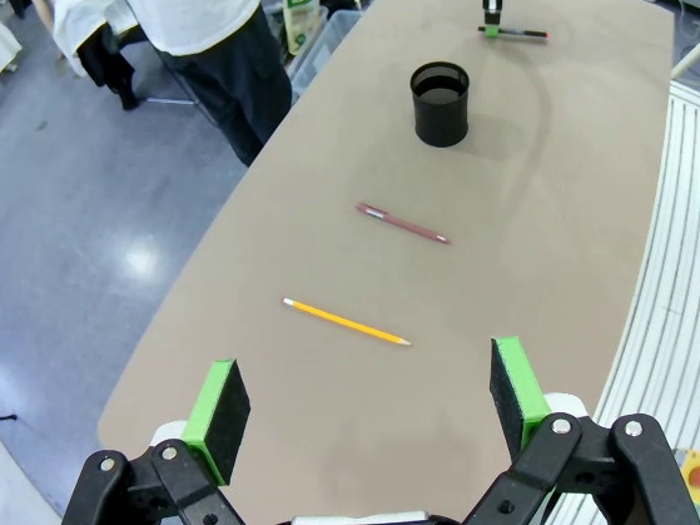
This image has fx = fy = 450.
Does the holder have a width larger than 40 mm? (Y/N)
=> Y
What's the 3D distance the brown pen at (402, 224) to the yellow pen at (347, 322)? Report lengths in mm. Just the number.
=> 155
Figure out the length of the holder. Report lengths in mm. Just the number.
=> 127
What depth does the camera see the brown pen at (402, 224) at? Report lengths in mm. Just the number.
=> 627
